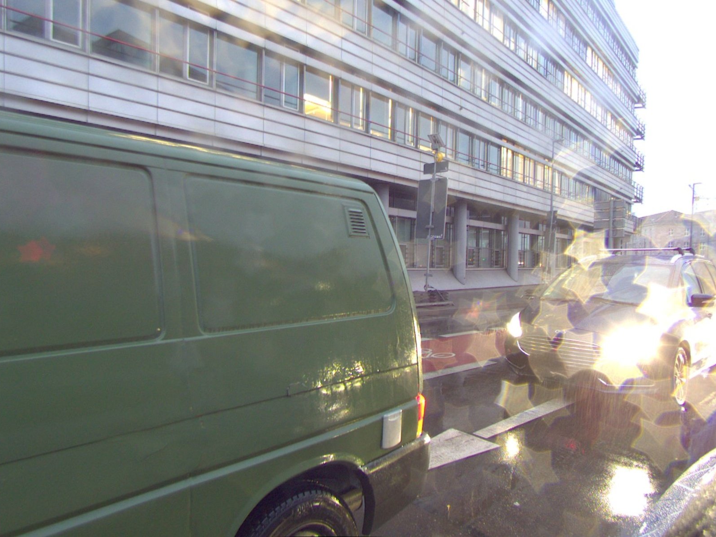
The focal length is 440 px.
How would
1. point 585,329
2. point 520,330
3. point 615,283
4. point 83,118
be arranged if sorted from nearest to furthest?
1. point 83,118
2. point 585,329
3. point 520,330
4. point 615,283

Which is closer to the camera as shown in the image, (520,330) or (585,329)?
(585,329)

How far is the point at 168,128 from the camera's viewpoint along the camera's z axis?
1.41 meters

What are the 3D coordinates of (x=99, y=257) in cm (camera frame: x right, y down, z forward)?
(-68, -3, 113)

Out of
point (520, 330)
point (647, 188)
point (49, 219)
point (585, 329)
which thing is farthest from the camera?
point (647, 188)

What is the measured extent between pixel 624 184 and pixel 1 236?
47746 millimetres

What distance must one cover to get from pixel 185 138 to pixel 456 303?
15.3 meters

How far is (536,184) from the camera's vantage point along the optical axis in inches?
1031

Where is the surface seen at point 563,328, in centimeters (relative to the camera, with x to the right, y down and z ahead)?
(227, 64, 509)

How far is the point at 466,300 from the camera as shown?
17.4 metres

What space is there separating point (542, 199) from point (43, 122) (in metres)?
28.4

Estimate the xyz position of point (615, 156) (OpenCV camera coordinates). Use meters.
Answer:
(21.75, -9.13, 39.02)

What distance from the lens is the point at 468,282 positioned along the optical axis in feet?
71.9

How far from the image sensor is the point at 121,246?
1.17 meters

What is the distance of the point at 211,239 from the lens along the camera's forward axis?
1480 mm

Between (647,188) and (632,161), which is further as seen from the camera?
(647,188)

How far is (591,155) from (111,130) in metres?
38.7

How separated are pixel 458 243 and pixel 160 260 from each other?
21.2 metres

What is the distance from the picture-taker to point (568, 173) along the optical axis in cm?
3098

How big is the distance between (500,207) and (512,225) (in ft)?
4.33

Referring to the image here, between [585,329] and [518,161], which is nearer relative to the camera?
[585,329]

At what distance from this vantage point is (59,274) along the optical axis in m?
1.15

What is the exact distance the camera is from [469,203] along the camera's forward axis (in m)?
23.2
